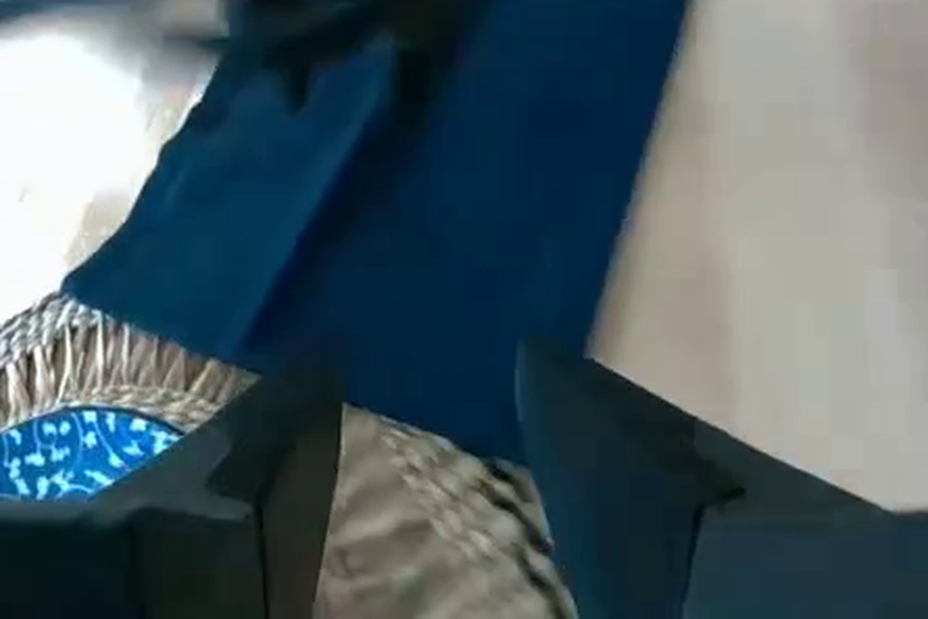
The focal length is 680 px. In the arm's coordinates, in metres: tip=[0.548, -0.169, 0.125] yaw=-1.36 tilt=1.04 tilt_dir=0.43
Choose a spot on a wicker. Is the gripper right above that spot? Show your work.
Wicker: at (434, 542)
Spot straight below the gripper: (550, 546)
Error right in the image ≈ -0.035 m
Error up in the image ≈ 0.003 m
Image right, in the arm's axes = (cos(yaw), sin(yaw)) = (cos(-1.36), sin(-1.36)) = (0.209, -0.978)
Image up, in the arm's axes = (-sin(yaw), cos(yaw)) = (0.978, 0.209)
Move = error right × image right + error up × image up = -0.035 × (0.209, -0.978) + 0.003 × (0.978, 0.209) = (-0.004, 0.035) m
Target = tip + move = (0.548, -0.169) + (-0.004, 0.035) = (0.544, -0.134) m
Length of the move = √((-0.004)² + 0.035²) = 0.035 m
Lined up (within 0.02 m)? 0.035 ≥ 0.02, so no
